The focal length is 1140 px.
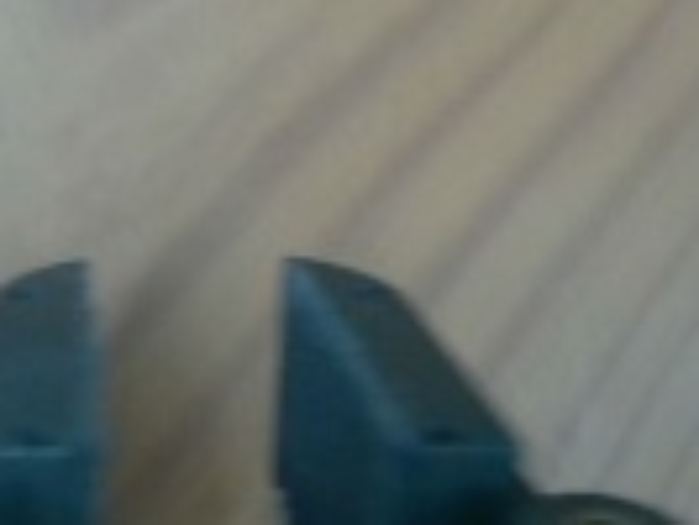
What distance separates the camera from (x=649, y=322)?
134mm

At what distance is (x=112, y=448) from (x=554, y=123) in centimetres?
6.1

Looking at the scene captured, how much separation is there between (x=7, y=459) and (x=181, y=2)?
0.236 feet

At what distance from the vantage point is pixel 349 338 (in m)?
0.084

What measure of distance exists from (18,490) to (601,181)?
8.5cm

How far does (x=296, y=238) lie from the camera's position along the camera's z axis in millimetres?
126

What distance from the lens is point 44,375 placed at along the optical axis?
78mm

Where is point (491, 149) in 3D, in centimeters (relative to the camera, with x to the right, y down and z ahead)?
(1.5, -1.2, 13.3)

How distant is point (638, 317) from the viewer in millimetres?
134

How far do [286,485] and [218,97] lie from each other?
5.0 centimetres

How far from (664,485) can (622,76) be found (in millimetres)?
45

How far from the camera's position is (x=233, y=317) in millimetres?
123

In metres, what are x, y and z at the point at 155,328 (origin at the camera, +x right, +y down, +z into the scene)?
(-0.021, 0.007, 0.121)

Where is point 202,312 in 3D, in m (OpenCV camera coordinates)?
(-0.016, 0.005, 0.122)

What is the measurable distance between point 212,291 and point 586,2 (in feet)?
0.177

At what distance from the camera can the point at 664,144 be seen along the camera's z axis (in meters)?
0.137

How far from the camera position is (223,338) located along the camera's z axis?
12.3cm

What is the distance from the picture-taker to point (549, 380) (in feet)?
0.428
